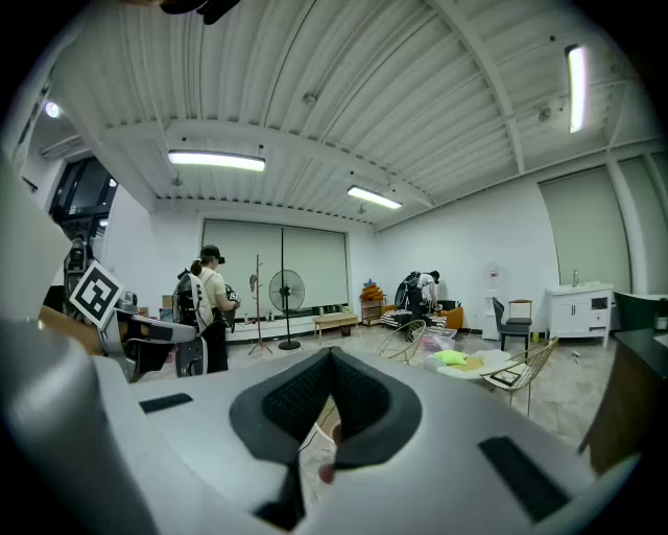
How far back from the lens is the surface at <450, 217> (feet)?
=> approx. 8.8ft
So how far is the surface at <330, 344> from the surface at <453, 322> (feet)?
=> approx. 7.3ft
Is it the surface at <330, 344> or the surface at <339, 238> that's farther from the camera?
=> the surface at <339, 238>
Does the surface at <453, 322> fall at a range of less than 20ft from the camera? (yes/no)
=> yes
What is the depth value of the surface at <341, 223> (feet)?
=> approx. 12.7ft
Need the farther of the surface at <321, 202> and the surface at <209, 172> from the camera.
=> the surface at <321, 202>
